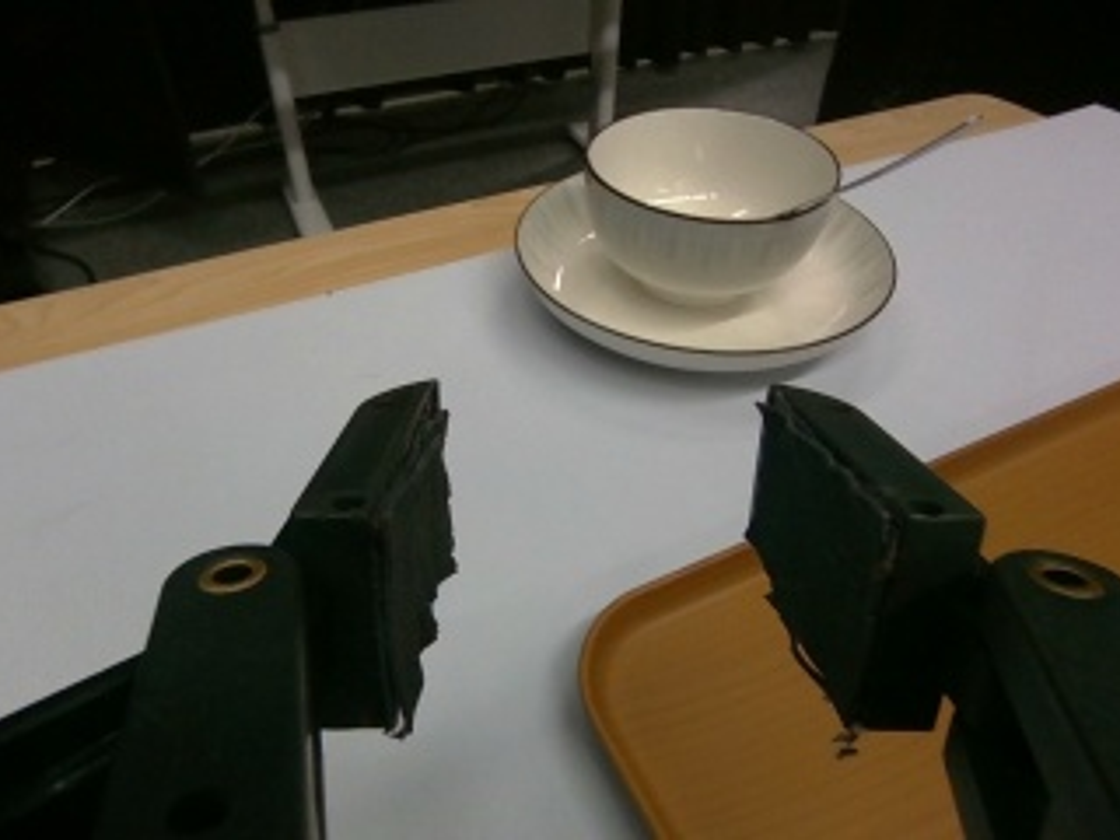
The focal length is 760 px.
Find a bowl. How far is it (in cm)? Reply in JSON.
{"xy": [708, 180], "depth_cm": 39.1}
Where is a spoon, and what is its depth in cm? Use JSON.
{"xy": [901, 162], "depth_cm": 50.6}
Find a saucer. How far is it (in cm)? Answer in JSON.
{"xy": [771, 316], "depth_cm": 36.8}
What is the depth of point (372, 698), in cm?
7.9
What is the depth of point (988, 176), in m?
0.492
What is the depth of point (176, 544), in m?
0.277
